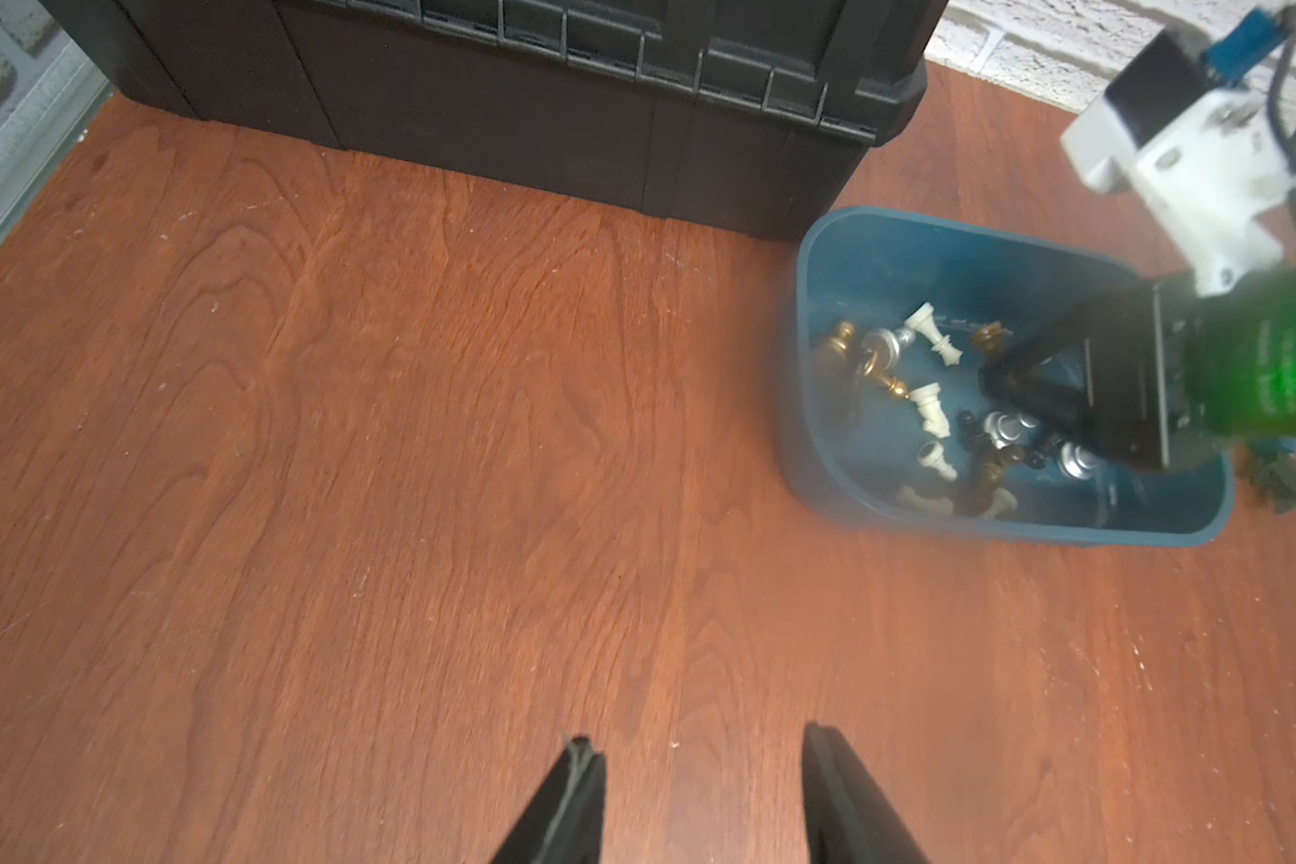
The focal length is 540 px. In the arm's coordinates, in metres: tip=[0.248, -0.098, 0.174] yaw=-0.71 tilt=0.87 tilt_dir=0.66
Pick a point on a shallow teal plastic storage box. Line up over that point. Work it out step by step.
Shallow teal plastic storage box: pixel (882, 260)
Spot straight below the gripper: (628, 693)
Offset right in the picture ~ 0.137 m
Offset up in the picture ~ 0.223 m
Picture right, in the arm's axes = (cos(yaw), sin(yaw)) = (cos(-0.71), sin(-0.71)) = (0.758, -0.652)
Picture up, in the arm's axes = (-sin(yaw), cos(yaw)) = (0.652, 0.758)
Move = offset right * picture right + offset up * picture up = 0.137 * (0.758, -0.652) + 0.223 * (0.652, 0.758) = (0.249, 0.080) m
Target = tip + move = (0.248, -0.098) + (0.249, 0.080) = (0.497, -0.018) m
Length of the move = sqrt(0.249**2 + 0.080**2) = 0.262 m
Already lined up (within 0.02 m)? 0.262 >= 0.02, so no
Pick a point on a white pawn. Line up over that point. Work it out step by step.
White pawn: pixel (920, 320)
Spot straight below the gripper: (628, 693)
Offset right in the picture ~ 0.173 m
Offset up in the picture ~ 0.203 m
Picture right, in the arm's axes = (cos(yaw), sin(yaw)) = (cos(-0.71), sin(-0.71)) = (0.758, -0.652)
Picture up, in the arm's axes = (-sin(yaw), cos(yaw)) = (0.652, 0.758)
Move = offset right * picture right + offset up * picture up = 0.173 * (0.758, -0.652) + 0.203 * (0.652, 0.758) = (0.263, 0.041) m
Target = tip + move = (0.248, -0.098) + (0.263, 0.041) = (0.511, -0.057) m
Length of the move = sqrt(0.263**2 + 0.041**2) = 0.266 m
Already lined up (within 0.02 m)? 0.266 >= 0.02, so no
